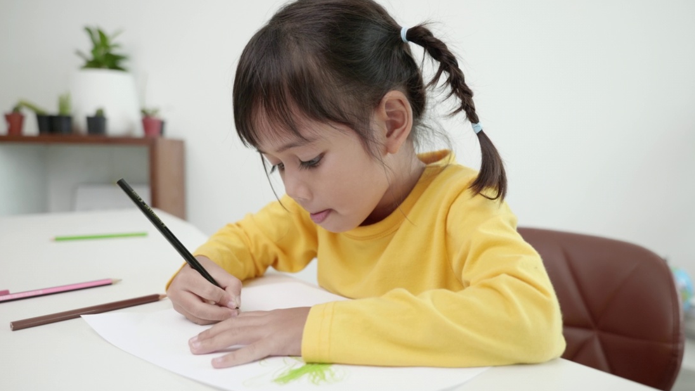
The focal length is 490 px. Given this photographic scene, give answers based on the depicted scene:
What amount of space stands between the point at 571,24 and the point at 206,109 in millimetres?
1415

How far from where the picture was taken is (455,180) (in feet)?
2.20

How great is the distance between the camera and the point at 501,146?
1.78 m

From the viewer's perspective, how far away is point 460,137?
1.67m

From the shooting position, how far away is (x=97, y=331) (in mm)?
506

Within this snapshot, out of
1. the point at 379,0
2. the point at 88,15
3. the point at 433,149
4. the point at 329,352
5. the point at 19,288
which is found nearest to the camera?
the point at 329,352

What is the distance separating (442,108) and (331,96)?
0.26 metres

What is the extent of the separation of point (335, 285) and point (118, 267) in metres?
0.35

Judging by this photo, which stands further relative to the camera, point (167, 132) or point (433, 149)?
point (167, 132)

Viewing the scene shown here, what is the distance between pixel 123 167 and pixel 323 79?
173 cm

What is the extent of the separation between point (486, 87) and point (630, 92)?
1.75ft

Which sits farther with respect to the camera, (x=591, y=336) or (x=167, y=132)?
(x=167, y=132)

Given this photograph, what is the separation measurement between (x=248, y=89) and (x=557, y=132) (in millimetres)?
1484

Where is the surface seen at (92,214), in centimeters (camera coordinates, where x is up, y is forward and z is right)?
(-5, 129, -67)

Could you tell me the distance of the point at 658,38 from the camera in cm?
173

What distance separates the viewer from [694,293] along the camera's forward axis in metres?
1.75

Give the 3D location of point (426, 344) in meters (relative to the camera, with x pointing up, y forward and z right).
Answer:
(-0.13, 0.42, 0.07)

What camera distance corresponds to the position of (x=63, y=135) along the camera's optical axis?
1.75m

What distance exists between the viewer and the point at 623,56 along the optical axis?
175cm

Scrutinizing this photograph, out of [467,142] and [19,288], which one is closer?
[19,288]

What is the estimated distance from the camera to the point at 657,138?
1792mm

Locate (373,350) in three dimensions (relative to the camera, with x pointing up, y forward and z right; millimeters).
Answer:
(-133, 420, 22)

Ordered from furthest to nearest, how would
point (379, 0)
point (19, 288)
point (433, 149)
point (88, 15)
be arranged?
point (88, 15), point (379, 0), point (433, 149), point (19, 288)
